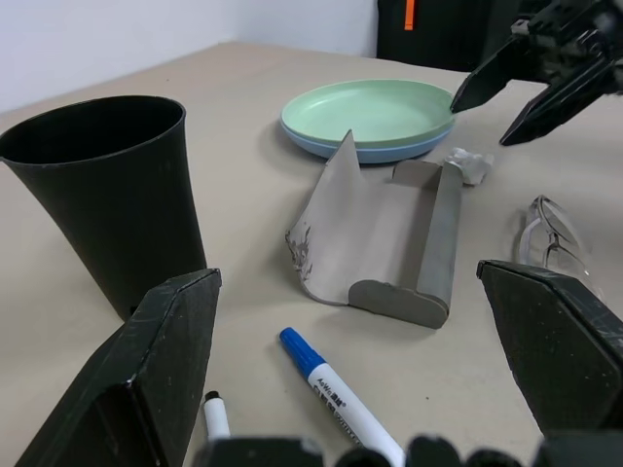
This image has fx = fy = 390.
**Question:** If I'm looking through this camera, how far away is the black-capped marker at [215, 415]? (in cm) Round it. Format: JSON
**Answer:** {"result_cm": 19}

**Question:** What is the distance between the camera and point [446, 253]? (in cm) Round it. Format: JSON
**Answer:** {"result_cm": 25}

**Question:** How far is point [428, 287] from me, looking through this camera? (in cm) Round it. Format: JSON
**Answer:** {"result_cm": 23}

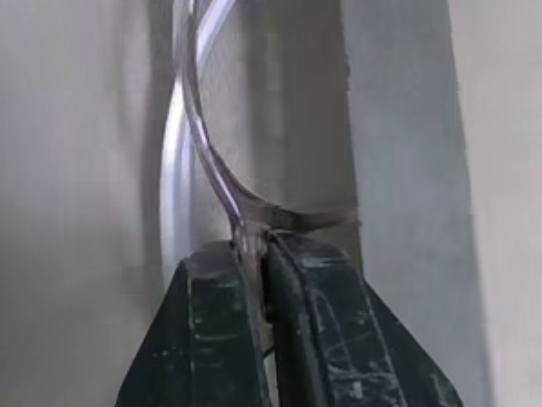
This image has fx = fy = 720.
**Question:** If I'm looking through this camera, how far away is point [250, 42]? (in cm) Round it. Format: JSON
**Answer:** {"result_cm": 13}

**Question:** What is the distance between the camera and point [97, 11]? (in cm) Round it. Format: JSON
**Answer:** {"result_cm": 14}

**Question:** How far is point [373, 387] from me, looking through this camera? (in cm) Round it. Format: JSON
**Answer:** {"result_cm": 7}

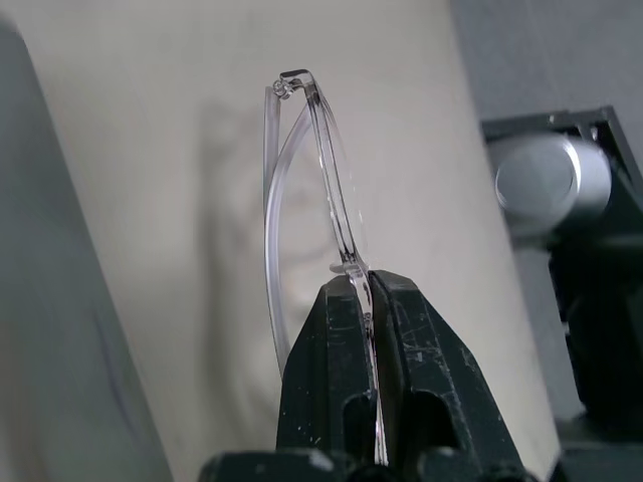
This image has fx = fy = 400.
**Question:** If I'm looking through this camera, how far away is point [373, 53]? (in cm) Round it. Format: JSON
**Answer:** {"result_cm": 18}

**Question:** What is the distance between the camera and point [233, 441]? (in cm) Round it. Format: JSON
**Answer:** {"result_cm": 14}

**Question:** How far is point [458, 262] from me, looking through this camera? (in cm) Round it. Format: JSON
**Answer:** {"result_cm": 17}

